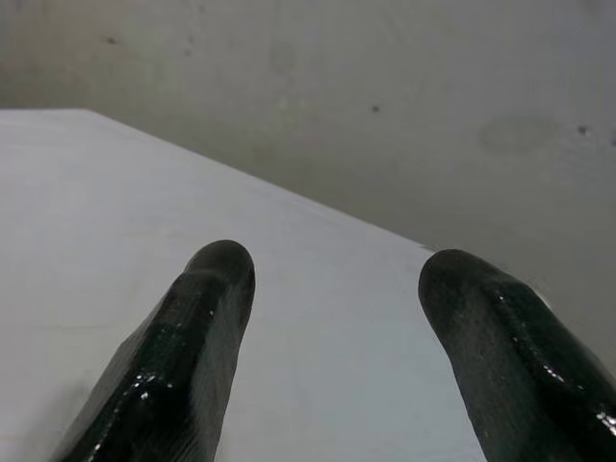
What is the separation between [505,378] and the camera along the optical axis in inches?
2.61

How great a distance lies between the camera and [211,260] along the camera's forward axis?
3.42 inches

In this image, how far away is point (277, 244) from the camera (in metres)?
0.364

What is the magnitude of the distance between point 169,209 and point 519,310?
363 mm

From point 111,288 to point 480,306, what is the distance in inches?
9.73

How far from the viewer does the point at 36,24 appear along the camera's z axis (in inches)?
34.00

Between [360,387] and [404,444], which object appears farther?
[360,387]

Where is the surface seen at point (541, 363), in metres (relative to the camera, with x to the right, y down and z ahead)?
(0.035, 0.021, 0.060)

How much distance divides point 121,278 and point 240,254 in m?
0.209

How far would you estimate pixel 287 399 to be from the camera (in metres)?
0.204

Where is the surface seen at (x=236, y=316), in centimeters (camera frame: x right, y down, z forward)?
(-1.7, 1.9, 8.5)

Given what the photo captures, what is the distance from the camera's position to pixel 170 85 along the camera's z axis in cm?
79.9

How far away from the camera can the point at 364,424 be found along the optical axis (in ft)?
0.663

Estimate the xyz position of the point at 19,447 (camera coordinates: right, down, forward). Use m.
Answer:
(-0.116, 0.087, 0.154)

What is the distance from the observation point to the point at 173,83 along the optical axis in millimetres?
797

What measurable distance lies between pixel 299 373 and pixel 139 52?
80.4 cm

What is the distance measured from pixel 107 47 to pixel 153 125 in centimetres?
18.4

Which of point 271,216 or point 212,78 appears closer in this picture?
point 271,216

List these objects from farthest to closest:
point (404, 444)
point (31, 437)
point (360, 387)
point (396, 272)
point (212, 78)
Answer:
point (212, 78) > point (396, 272) > point (360, 387) > point (404, 444) > point (31, 437)

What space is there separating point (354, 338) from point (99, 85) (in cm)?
84.4

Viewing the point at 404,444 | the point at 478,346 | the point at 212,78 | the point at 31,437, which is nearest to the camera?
the point at 478,346

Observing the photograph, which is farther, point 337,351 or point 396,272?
point 396,272

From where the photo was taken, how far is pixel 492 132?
0.459 meters
